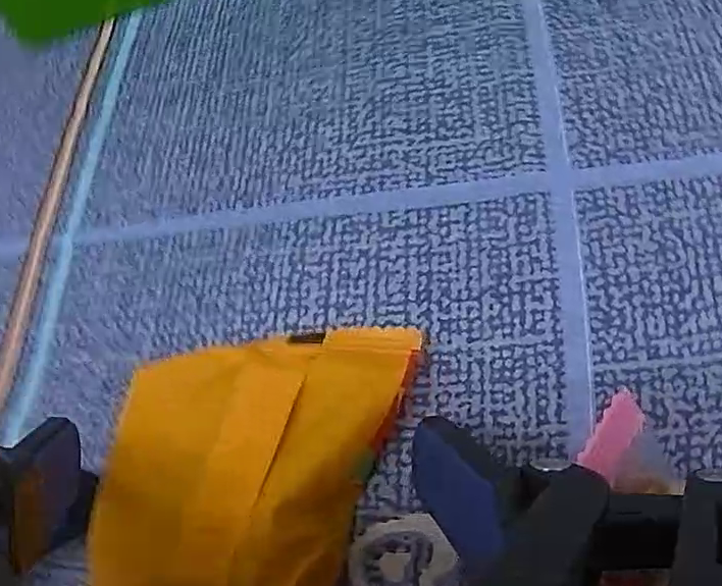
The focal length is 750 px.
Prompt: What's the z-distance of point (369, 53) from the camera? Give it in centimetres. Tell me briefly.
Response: Relative to the camera, point (369, 53) sits at a depth of 22.9 centimetres.

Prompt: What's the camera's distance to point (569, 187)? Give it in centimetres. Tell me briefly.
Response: The estimated depth of point (569, 187) from the camera is 18.7 centimetres.

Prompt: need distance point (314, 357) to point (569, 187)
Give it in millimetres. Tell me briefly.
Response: Straight-line distance, point (314, 357) to point (569, 187): 83 millimetres.

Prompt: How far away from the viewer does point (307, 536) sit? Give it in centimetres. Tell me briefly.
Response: The z-distance from the camera to point (307, 536) is 13.2 centimetres.

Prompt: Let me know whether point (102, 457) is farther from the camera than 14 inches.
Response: no

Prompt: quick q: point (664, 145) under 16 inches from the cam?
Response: yes

